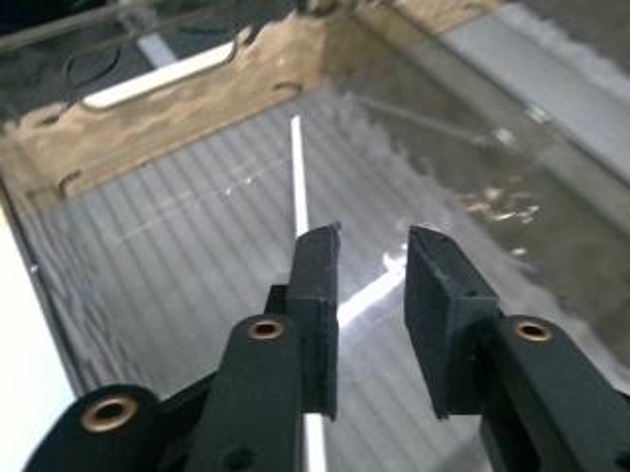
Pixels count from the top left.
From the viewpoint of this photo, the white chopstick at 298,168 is 23.6 cm away.
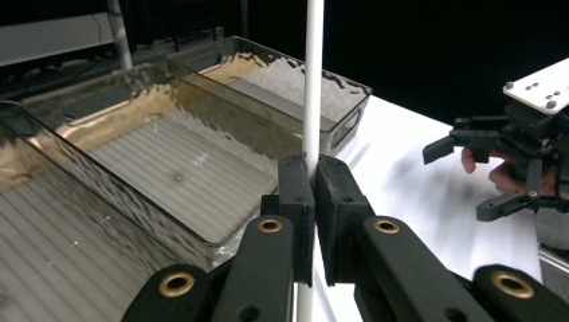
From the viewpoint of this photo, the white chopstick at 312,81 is 11.7 cm away.
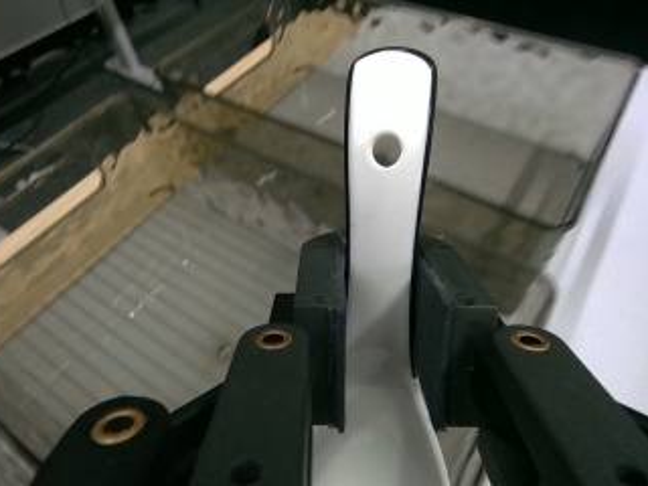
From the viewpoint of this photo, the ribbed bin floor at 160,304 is 25.8 cm away.
